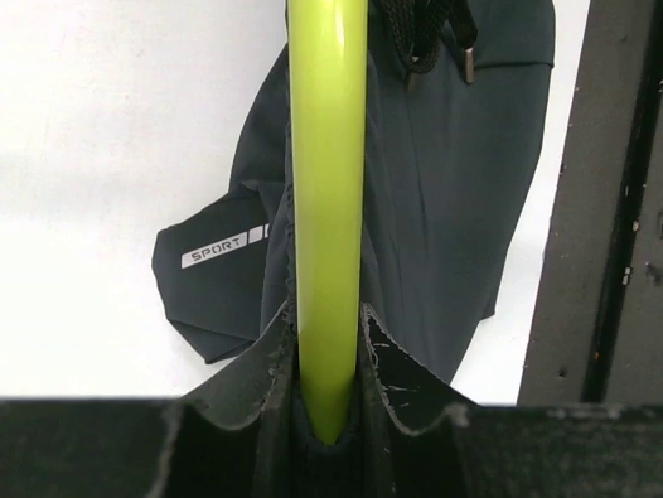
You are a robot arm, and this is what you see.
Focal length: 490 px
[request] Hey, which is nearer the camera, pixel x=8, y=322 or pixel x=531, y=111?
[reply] pixel x=531, y=111
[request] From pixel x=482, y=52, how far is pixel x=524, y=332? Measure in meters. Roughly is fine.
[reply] 0.16
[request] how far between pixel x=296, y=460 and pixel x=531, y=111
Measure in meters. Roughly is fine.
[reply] 0.24
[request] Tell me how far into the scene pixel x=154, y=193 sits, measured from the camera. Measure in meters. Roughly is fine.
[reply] 0.35
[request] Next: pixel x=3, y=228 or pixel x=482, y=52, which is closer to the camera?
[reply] pixel x=482, y=52
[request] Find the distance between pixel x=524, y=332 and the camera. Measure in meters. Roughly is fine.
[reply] 0.28
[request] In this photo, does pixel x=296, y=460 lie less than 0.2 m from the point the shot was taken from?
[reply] Yes
